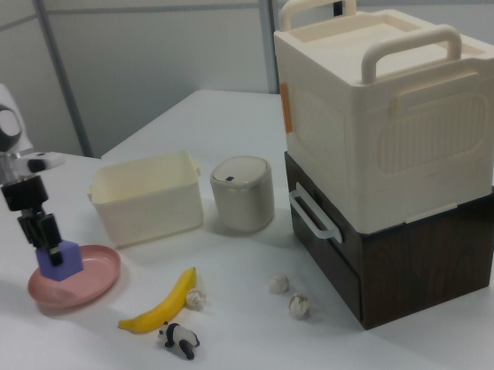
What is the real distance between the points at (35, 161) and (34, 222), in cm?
12.0
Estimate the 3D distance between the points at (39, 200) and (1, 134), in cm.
16.3
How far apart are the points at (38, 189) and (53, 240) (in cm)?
10.1
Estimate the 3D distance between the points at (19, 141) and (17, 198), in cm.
10.6
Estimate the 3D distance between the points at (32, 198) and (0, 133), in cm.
15.4
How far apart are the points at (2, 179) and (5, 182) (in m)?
0.017
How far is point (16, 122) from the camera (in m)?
0.958
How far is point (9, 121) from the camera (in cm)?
93.4
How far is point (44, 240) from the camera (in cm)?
103.1
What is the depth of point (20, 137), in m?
1.002
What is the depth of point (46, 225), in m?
1.005
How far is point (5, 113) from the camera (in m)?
0.928
